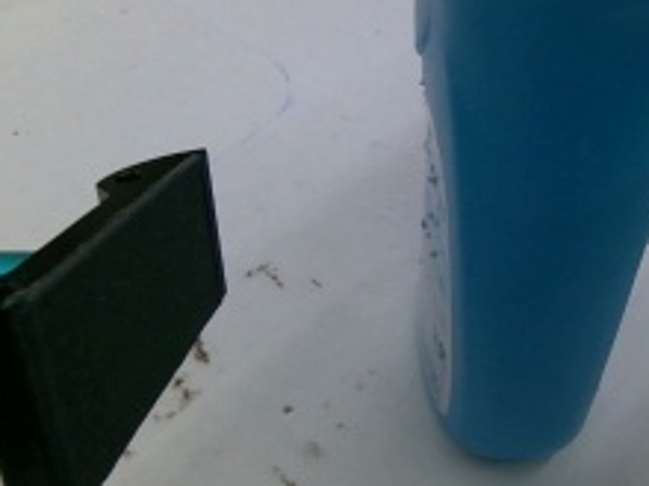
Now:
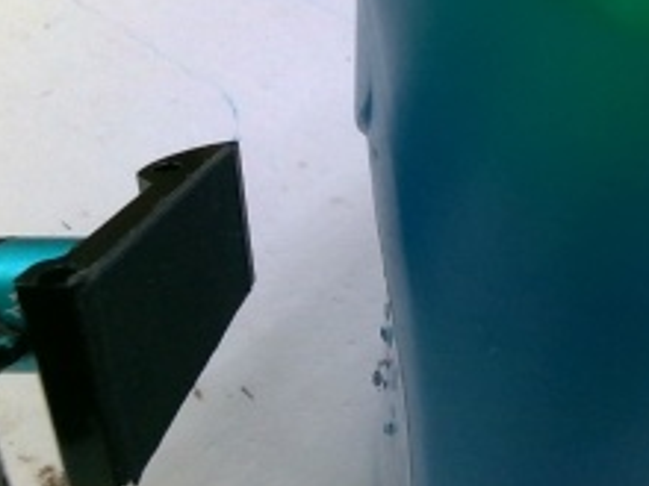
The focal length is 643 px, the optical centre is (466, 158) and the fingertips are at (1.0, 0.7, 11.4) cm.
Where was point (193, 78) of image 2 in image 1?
[250, 50]
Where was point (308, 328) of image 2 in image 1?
[359, 238]
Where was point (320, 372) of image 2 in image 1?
[371, 268]
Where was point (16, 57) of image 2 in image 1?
[104, 37]
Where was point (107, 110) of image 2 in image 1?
[183, 79]
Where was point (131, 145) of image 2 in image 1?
[205, 107]
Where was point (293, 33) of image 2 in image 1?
[330, 12]
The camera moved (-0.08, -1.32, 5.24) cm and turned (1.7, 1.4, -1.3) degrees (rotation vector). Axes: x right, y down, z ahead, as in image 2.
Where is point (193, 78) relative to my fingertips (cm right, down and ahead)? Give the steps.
Match in image 1: (250, 50)
Lens distortion: small
Corrected for the turn = (250, 50) rotated by (-1.7, -1.4, 1.3) degrees = (236, 64)
Disparity in x = 236 − 193 = 43 px
Pixels from centre = 236 − 466 = -230 px
Depth = (focal length × move right − pixels from centre × move ahead) / disparity = (643 × (-0.08) − (-230) × 5.24) / 43 = (-51.44 − (-1205.2)) / 43 = 1153.76 / 43 = 26.8 cm
Right of the camera = (x − centre x) × depth / focal length = (193 − 466) × 26.8 / 643 = -11.4 cm
Down from the camera = (y − centre y) × depth / focal length = (78 − 158) × 26.8 / 643 = -3.3 cm
Offset = (right, down, depth) − fingertips = (-11.4, -3.3, 26.8) − (1.0, 0.7, 11.4) = (-12.4, -4.0, 15.4) cm
Between the fingers? no
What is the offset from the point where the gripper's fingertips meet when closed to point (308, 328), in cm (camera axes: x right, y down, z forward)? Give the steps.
Match in image 1: (359, 238)
Lens distortion: small
Corrected for the turn = (359, 238) rotated by (-1.7, -1.4, 1.3) degrees = (340, 255)
Disparity in y = 255 − 328 = -73 px
Pixels from centre = 255 − 158 = 97 px
Depth = (focal length × move down − pixels from centre × move ahead) / disparity = (643 × (-1.32) − 97 × 5.24) / (-73) = (-848.76 − 508.28) / (-73) = -1357.04 / (-73) = 18.6 cm
Right of the camera = (x − centre x) × depth / focal length = (308 − 466) × 18.6 / 643 = -4.6 cm
Down from the camera = (y − centre y) × depth / focal length = (328 − 158) × 18.6 / 643 = 4.9 cm
Offset = (right, down, depth) − fingertips = (-4.6, 4.9, 18.6) − (1.0, 0.7, 11.4) = (-5.6, 4.2, 7.2) cm
Between the fingers? no
